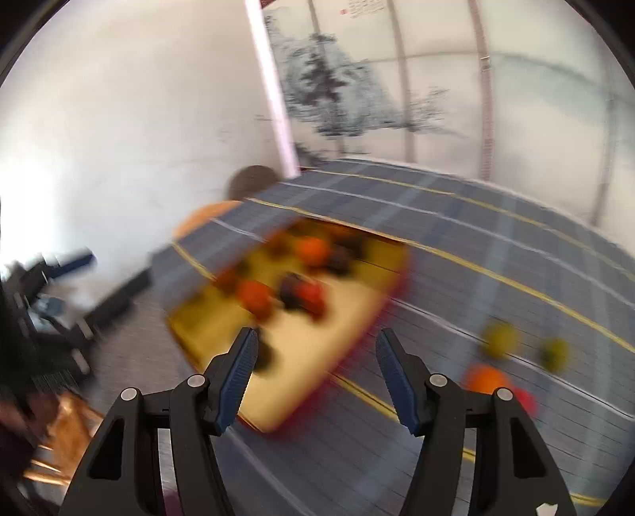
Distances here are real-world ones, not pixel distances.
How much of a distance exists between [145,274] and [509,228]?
6.363 ft

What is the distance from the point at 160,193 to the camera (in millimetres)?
1329

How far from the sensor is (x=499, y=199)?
0.41m

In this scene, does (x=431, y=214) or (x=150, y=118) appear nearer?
(x=431, y=214)

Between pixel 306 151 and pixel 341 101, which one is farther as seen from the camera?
pixel 306 151

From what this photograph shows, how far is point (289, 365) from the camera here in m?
0.22

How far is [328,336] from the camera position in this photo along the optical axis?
0.24 metres

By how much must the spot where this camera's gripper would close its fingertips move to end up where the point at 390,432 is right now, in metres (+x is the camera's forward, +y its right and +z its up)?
(0.026, 0.058, -0.091)

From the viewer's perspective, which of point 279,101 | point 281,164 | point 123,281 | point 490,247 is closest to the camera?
point 490,247

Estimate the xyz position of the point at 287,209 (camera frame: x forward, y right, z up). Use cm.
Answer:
(49.0, -5.7, 12.4)

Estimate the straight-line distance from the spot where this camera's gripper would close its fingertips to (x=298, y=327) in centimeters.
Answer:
13.3

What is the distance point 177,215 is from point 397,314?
5.470 ft

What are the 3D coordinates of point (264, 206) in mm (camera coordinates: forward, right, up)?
(528, -115, 143)

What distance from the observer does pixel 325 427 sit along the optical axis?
169mm

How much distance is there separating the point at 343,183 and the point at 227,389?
1.830 ft

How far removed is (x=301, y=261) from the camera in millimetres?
330

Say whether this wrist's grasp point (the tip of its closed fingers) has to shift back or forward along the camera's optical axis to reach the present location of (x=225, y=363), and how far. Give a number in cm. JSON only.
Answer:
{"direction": "back", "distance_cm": 4.6}

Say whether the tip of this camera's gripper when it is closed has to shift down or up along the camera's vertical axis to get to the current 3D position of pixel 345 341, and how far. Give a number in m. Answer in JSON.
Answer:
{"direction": "down", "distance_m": 0.034}

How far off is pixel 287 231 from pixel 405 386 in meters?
0.30

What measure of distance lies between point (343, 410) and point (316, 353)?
0.213 ft

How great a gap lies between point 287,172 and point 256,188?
37.5 cm

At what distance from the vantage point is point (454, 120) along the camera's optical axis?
0.74 m

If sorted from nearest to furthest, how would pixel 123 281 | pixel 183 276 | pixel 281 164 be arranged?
pixel 183 276
pixel 123 281
pixel 281 164

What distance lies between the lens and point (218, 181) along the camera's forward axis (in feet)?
5.16

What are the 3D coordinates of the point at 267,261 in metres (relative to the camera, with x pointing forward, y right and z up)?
(0.335, -0.067, 0.012)

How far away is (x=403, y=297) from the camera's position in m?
0.26
